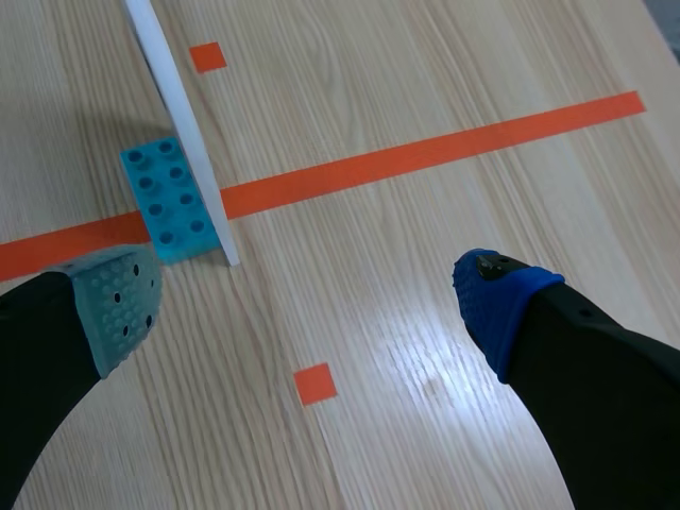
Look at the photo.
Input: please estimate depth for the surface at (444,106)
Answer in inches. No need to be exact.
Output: 12
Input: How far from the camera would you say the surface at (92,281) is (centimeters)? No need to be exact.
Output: 9
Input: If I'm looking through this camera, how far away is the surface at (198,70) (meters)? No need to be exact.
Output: 0.27
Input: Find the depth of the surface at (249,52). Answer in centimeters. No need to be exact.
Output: 28
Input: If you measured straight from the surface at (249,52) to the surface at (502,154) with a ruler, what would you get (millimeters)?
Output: 194
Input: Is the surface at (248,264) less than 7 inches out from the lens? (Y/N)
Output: N
